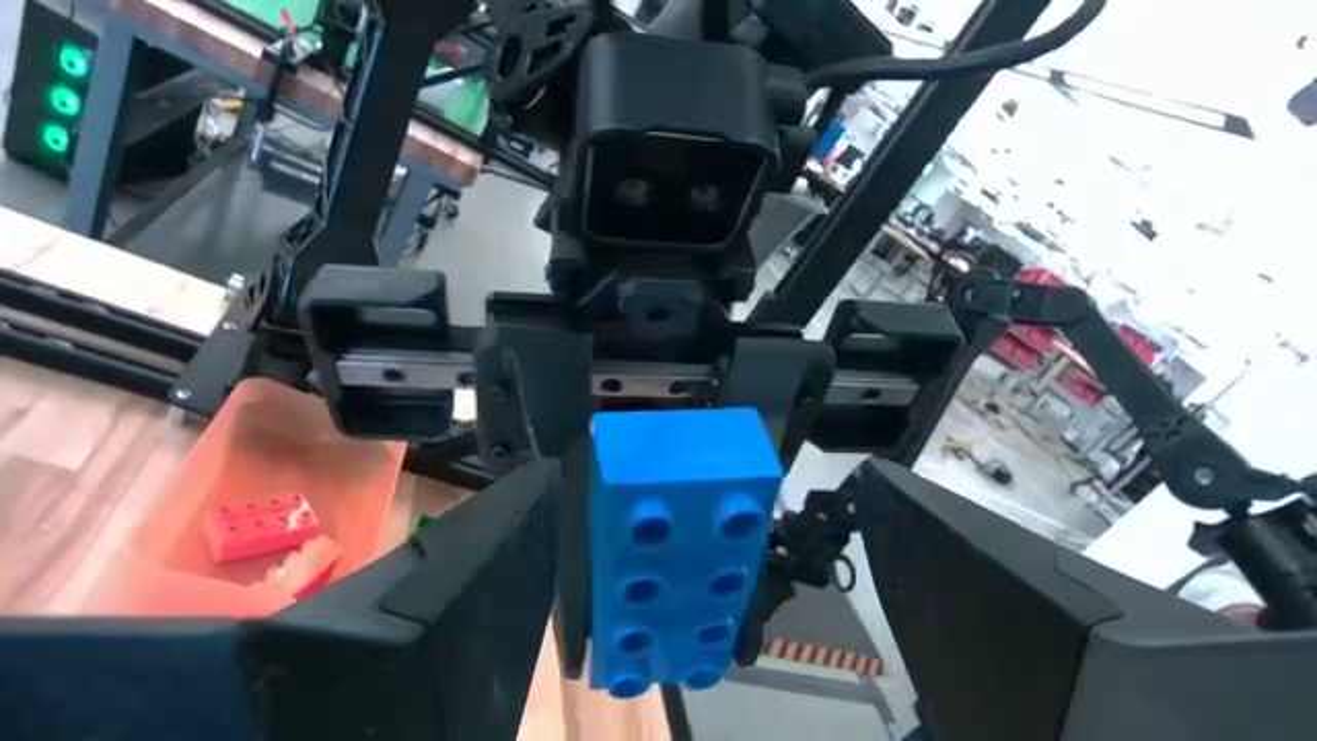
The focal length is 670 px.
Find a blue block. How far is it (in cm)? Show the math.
Position in the image: (688, 470)
Edge pixels: (591, 552), (764, 552)
Apparent span = 764 - 591 = 173 px
Actual span ≈ 3.2 cm
Distance = focal length * actual span / apparent span = 670 * 3.2 / 173 = 12.4 cm
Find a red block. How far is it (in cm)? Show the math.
Position in the image: (262, 525)
Edge pixels: (256, 500), (267, 552)
Apparent span = sqrt((267 - 256)^2 + (552 - 500)^2) = 53 px
Actual span ≈ 3.7 cm
Distance = focal length * actual span / apparent span = 670 * 3.7 / 53 = 46.8 cm
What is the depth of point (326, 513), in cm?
51.5
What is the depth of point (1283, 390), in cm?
349.4
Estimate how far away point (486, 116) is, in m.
1.714
